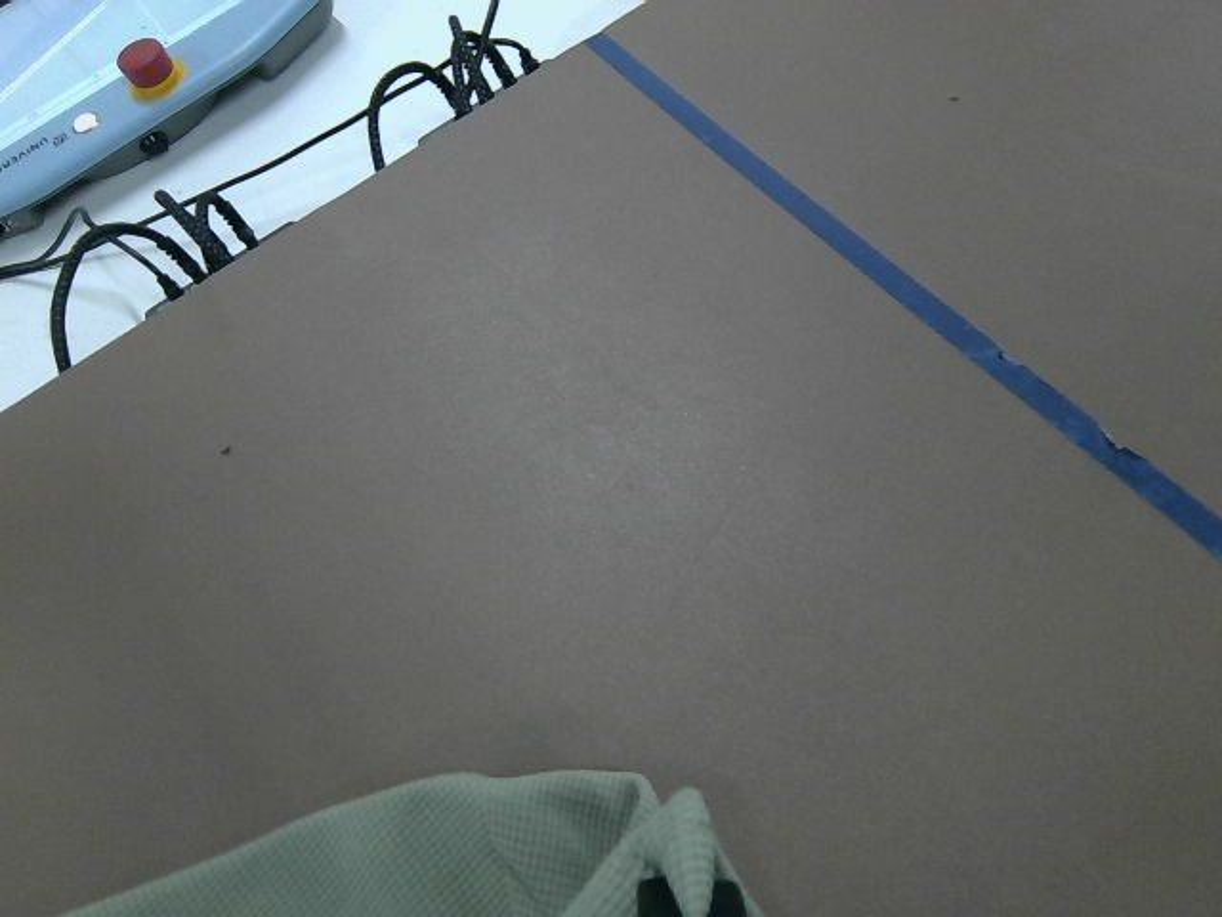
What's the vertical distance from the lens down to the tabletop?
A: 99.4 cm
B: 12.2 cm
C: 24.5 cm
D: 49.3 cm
C
